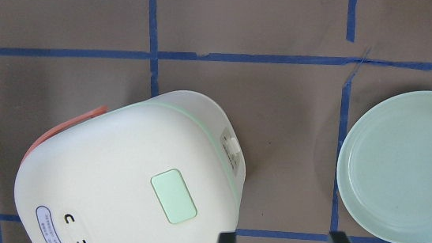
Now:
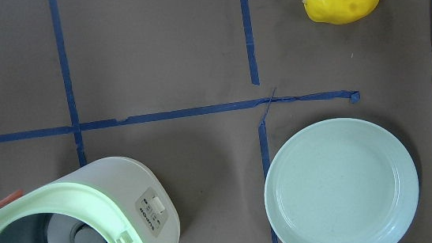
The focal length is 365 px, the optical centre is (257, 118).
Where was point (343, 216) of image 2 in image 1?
[411, 194]
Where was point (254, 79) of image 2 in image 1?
[349, 35]
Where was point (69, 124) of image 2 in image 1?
[147, 50]
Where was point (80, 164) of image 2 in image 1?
[152, 93]
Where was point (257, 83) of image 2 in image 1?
[352, 40]
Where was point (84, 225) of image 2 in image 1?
hidden
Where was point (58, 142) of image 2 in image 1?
[133, 66]
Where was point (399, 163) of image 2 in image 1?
out of view
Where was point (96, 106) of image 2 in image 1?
[179, 36]
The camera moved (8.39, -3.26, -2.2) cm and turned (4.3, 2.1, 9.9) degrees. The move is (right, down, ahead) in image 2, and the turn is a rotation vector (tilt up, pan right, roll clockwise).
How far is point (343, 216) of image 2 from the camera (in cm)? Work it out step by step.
Match in image 1: (411, 194)
Lens distortion: small
Without the rotation = (411, 194) rotated by (-4.3, -2.1, -9.9) degrees = (411, 195)
Parallax in x = 411 - 343 = 68 px
Pixels from centre = 411 - 257 = 154 px
Depth = (focal length * move right - pixels from centre * move ahead) / parallax = (365 * 8.39 - 154 * (-2.2)) / 68 = (3062.35 - (-338.8)) / 68 = 3401.15 / 68 = 50.0 cm
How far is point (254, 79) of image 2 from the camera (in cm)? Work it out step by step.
Match in image 1: (349, 35)
Lens distortion: small
Without the rotation = (349, 35) rotated by (-4.3, -2.1, -9.9) degrees = (321, 51)
Parallax in x = 321 - 254 = 67 px
Pixels from centre = 321 - 257 = 64 px
Depth = (focal length * move right - pixels from centre * move ahead) / parallax = (365 * 8.39 - 64 * (-2.2)) / 67 = (3062.35 - (-140.8)) / 67 = 3203.15 / 67 = 47.8 cm
